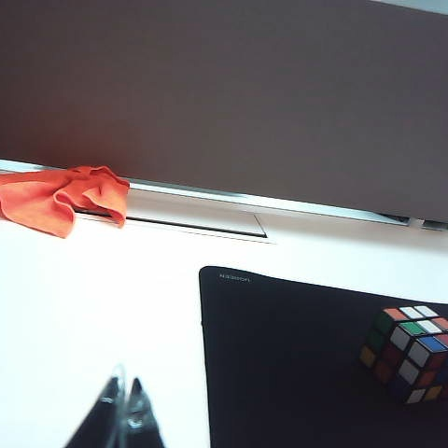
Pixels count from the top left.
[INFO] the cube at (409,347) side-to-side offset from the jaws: right 204 mm
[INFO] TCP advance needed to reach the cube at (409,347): 190 mm
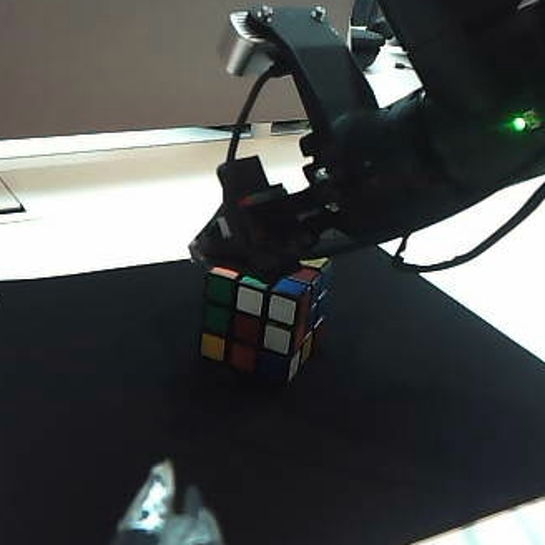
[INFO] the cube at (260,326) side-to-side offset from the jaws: right 16 mm
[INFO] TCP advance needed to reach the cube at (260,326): 265 mm
